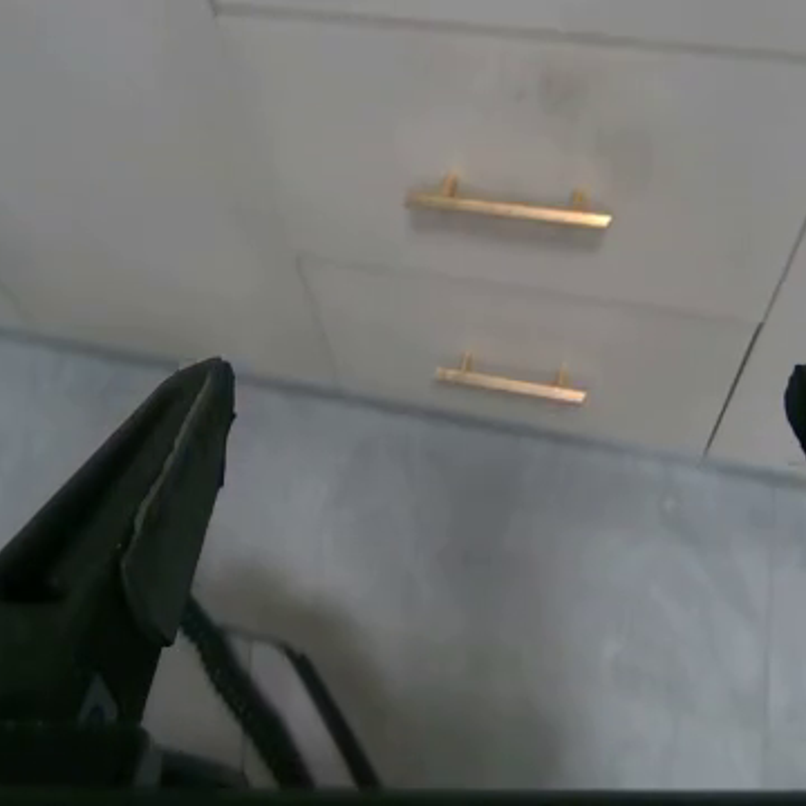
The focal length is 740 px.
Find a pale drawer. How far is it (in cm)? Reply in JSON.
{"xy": [652, 359], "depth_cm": 66.6}
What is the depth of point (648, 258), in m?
0.564
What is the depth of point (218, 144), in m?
0.577
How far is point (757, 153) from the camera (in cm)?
46.6
